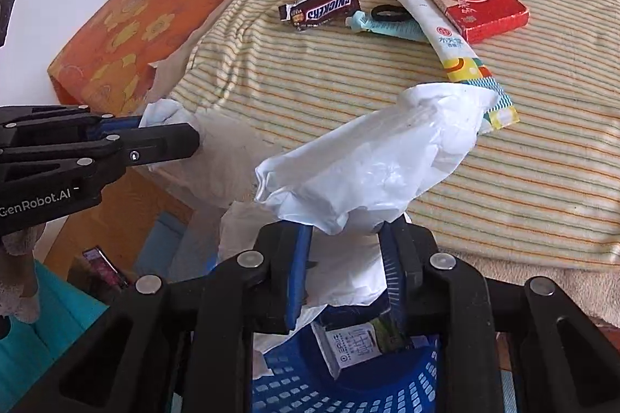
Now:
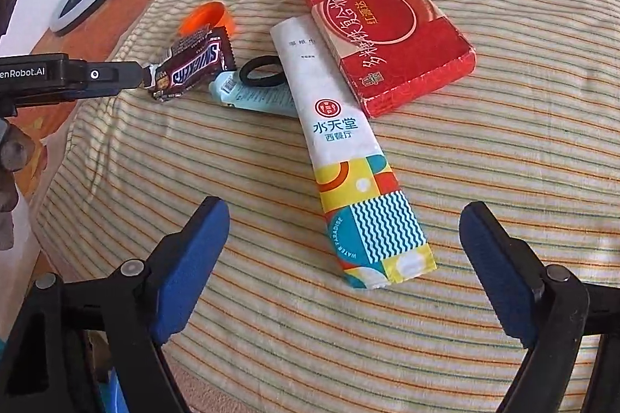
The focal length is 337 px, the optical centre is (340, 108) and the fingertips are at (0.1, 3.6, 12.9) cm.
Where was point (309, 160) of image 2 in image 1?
[436, 58]
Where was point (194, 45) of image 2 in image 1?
out of view
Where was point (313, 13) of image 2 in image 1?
out of view
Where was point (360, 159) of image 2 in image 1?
[469, 58]
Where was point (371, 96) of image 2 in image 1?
[470, 27]
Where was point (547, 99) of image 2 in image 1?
[572, 45]
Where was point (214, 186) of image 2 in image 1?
[359, 80]
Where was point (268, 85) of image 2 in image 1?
[394, 21]
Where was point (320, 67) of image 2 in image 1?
[432, 11]
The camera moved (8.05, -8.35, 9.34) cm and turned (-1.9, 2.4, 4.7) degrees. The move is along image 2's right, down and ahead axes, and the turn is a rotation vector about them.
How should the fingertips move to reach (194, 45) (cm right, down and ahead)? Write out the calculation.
Same point in image 1: out of view, so can't triangulate
Estimated depth ≈ 25.0 cm
Right of the camera ≈ -11.8 cm
Down from the camera ≈ -5.1 cm
Offset = (right, down, depth) - fingertips = (-11.8, -5.1, 25.0) - (0.1, 3.6, 12.9) = (-11.9, -8.7, 12.1) cm
Between the fingers? no
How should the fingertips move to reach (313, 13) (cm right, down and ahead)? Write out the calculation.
Same point in image 1: out of view, so can't triangulate
Estimated depth ≈ 24.2 cm
Right of the camera ≈ -2.1 cm
Down from the camera ≈ -7.0 cm
Offset = (right, down, depth) - fingertips = (-2.1, -7.0, 24.2) - (0.1, 3.6, 12.9) = (-2.2, -10.6, 11.3) cm
Between the fingers? no
